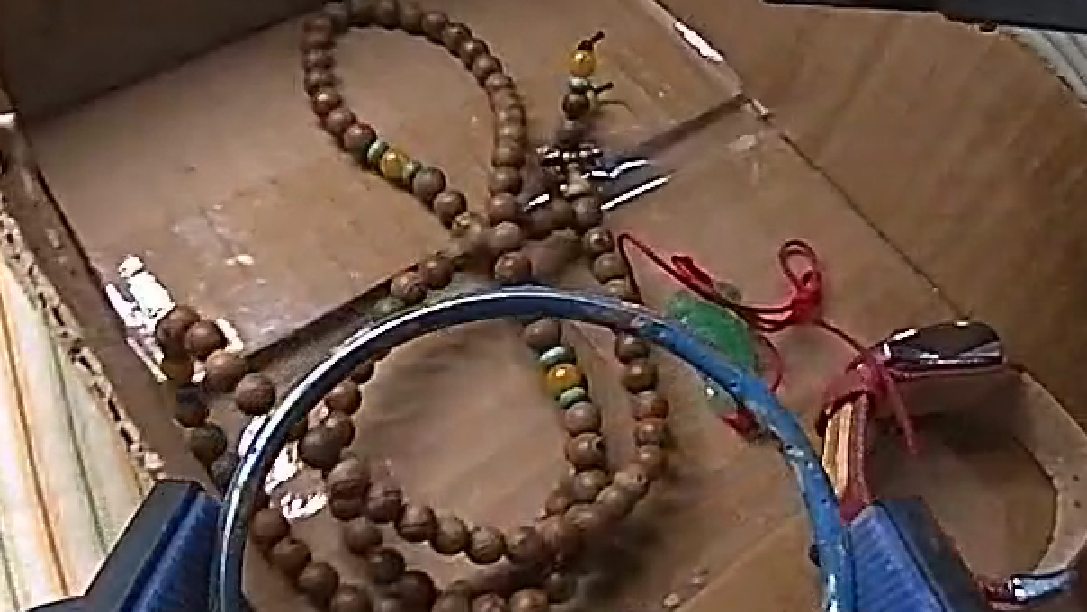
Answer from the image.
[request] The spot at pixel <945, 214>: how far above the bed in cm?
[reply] ~2.1cm.
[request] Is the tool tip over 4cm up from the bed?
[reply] Yes.
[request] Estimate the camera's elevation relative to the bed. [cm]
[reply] ~18.7cm.
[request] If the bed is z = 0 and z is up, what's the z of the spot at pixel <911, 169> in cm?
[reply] ~2.4cm.
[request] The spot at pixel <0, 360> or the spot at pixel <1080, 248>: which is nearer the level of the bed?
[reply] The spot at pixel <0, 360>.
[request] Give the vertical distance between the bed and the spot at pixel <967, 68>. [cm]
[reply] ~5.2cm.
